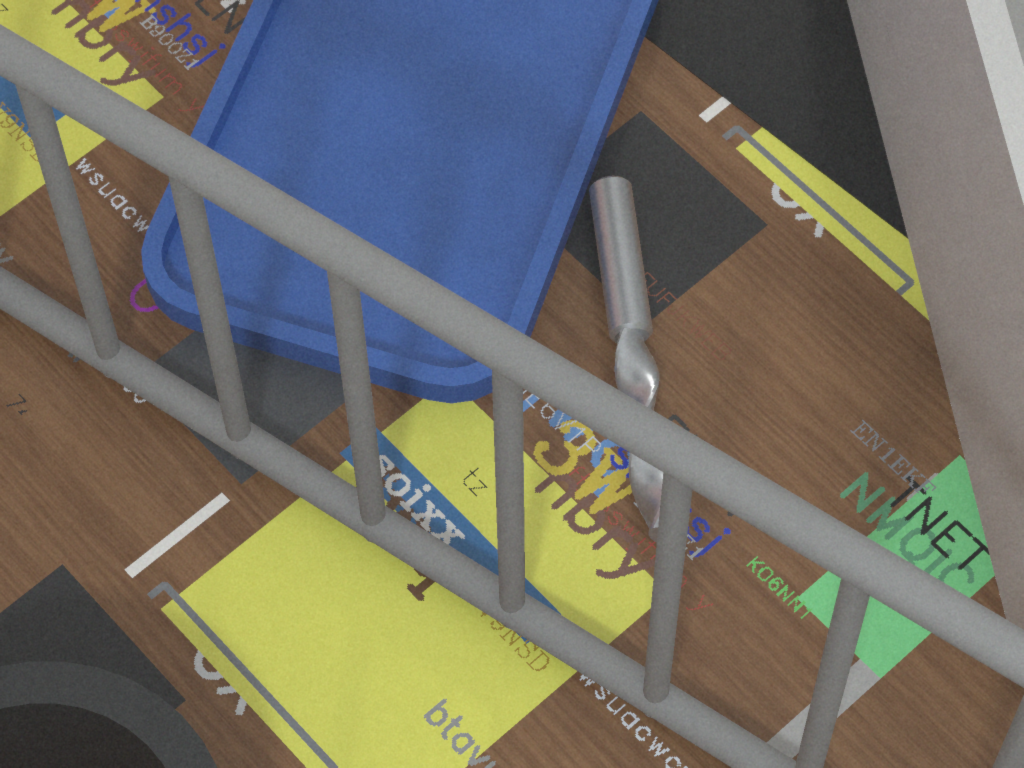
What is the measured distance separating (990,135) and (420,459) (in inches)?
7.34

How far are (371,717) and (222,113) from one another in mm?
192

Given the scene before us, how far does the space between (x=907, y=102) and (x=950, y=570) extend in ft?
0.437

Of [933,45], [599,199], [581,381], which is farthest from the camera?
[599,199]

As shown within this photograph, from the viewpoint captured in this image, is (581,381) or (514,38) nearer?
(581,381)

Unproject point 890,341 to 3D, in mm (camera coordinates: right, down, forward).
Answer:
(108, -12, 783)

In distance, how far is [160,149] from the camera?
0.629m

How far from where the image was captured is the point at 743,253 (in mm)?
797

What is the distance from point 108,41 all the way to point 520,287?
15.4 centimetres

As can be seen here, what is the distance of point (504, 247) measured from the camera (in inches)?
31.28

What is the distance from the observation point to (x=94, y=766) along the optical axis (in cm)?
72.3

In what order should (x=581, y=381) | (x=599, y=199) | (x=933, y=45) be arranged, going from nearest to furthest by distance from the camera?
(x=581, y=381) < (x=933, y=45) < (x=599, y=199)

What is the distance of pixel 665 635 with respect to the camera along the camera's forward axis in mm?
679

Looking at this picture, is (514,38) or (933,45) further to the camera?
(514,38)

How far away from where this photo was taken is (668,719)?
2.363ft

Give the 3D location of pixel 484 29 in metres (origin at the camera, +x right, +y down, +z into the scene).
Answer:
(-0.008, -0.107, 0.830)

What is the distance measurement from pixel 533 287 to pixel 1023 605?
0.165 meters

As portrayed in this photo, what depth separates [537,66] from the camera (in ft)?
2.702

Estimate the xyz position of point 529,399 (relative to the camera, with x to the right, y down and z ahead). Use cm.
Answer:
(0.5, 0.4, 77.5)

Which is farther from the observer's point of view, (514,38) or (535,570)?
(514,38)

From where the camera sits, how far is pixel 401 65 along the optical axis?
2.704ft

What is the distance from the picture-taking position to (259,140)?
2.665 feet

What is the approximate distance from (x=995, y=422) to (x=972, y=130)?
78 millimetres
